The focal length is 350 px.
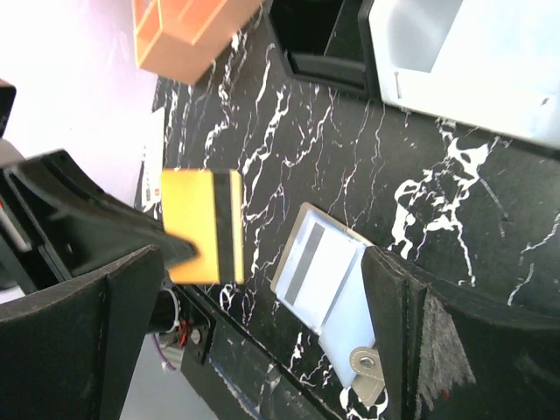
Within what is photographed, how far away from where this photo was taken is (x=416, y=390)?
95mm

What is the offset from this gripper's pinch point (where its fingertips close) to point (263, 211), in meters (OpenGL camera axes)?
(-0.011, 0.019, -0.249)

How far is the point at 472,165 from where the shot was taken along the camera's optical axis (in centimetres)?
23.8

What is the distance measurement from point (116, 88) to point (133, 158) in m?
0.136

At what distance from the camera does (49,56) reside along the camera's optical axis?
1.869 ft

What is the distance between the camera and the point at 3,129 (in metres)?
0.223

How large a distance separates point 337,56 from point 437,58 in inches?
4.10

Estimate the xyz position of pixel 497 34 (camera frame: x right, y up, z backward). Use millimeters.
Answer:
(146, 120, -228)

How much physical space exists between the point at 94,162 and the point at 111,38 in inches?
8.97

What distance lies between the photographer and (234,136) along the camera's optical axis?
456 mm

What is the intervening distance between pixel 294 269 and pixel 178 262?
0.128 meters

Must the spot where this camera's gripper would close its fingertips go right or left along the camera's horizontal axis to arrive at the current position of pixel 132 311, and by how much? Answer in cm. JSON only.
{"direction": "left", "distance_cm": 4.2}

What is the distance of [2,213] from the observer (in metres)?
0.198

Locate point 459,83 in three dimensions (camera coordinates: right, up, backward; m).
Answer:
(0.106, 0.077, -0.201)

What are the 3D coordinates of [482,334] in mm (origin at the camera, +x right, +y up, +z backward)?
(39, -23, -65)

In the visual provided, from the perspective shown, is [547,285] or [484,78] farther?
[484,78]

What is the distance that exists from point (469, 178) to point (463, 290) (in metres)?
0.173

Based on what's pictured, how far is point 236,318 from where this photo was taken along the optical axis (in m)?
0.421

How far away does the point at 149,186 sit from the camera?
645mm

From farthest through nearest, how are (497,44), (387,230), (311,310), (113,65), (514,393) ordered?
1. (113,65)
2. (311,310)
3. (387,230)
4. (497,44)
5. (514,393)

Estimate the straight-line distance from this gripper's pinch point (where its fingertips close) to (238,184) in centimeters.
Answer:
9.0

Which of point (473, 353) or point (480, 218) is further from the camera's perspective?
point (480, 218)

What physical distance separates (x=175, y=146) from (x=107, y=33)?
24.7 centimetres

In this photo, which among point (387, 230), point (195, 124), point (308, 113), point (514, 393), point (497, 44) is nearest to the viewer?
point (514, 393)

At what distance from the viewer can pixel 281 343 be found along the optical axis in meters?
0.361

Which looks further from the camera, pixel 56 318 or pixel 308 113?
pixel 308 113

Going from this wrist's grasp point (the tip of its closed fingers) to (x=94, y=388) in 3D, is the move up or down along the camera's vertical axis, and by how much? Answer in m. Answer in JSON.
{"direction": "down", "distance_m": 0.030}
